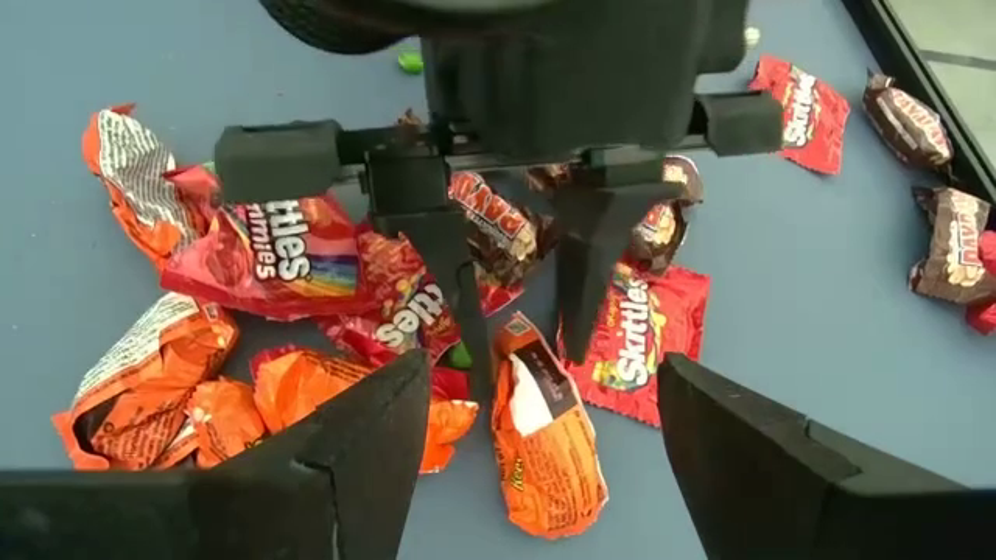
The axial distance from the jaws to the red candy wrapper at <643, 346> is 0.11 meters.
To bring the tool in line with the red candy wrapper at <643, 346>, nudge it right.
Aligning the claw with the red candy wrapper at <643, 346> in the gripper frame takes 0.05 meters to the right and 0.05 meters down.
